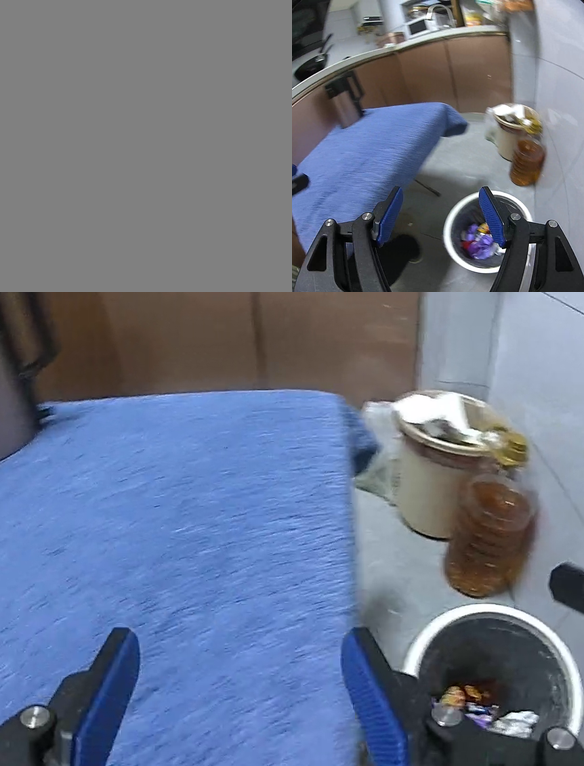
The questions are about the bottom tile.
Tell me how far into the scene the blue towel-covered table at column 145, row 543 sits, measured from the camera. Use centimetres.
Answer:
32.0
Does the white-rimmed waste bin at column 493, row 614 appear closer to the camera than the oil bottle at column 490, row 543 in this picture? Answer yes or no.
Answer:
Yes.
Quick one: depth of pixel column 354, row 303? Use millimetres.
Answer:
978
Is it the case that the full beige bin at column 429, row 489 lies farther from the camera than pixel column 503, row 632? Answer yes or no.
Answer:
Yes.
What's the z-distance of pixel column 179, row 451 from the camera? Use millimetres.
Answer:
423
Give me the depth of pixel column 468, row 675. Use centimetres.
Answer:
56.5
